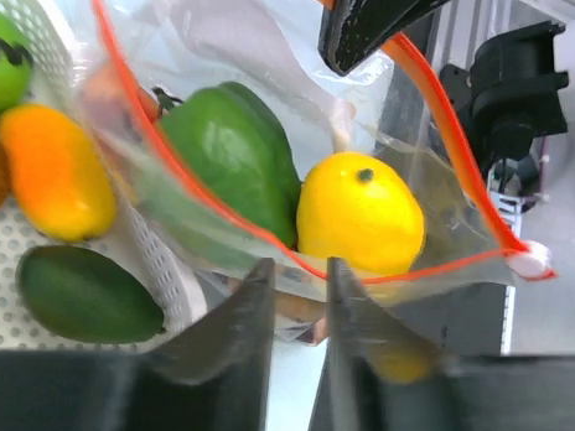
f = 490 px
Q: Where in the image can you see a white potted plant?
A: I can't find the white potted plant in this picture.
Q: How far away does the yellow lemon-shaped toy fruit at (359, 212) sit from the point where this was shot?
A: The yellow lemon-shaped toy fruit at (359, 212) lies at roughly 22.1 cm from the camera.
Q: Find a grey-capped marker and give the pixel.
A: No grey-capped marker in view, so I can't say.
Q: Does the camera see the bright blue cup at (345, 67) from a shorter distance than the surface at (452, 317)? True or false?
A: There isn't a bright blue cup in this view.
